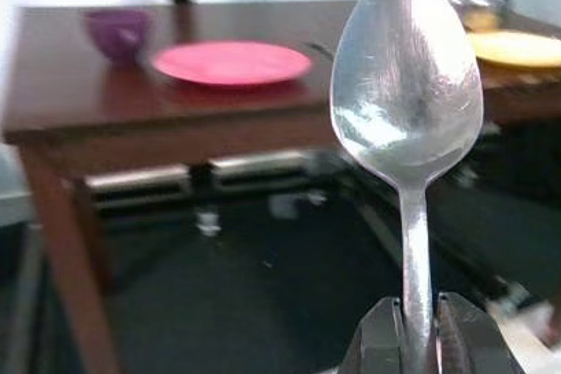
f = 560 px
Query: Which of these is closer to the viewer: the spoon or the dark cup @ (x=117, y=29)? Use a full sentence.
Result: In the comparison between the spoon and the dark cup @ (x=117, y=29), the closer to the camera is the spoon.
Query: I need the width of the dark cup @ (x=117, y=29). Report lengths in meters. Use a full sentence.
Result: The true width of the dark cup @ (x=117, y=29) is 0.069 meters.
